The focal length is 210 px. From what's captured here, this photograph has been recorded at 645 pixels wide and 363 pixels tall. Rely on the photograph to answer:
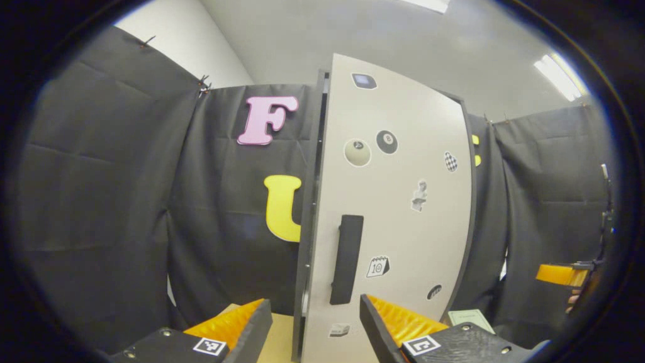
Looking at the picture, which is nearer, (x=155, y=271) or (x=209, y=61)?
(x=155, y=271)

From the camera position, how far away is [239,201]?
81.8cm

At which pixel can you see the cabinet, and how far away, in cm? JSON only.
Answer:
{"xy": [310, 224], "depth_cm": 36.6}

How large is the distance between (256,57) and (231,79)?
52.4 centimetres

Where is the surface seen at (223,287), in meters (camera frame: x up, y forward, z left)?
(-0.565, 0.745, 0.471)

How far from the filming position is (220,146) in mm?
891

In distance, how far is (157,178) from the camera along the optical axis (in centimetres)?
71.2

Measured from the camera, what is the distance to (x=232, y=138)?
2.984 ft

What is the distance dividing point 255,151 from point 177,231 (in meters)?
0.589

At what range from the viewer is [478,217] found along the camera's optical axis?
0.803 metres

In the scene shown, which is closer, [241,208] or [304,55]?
[241,208]

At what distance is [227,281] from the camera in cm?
75.0

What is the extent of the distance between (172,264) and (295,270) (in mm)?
655

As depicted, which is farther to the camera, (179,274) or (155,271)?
(179,274)

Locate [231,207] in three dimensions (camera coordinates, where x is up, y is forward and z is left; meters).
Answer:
(-0.126, 0.809, 0.397)

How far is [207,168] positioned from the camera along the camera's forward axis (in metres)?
0.850

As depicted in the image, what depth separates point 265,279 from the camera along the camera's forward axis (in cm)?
76.1

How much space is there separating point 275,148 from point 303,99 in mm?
359
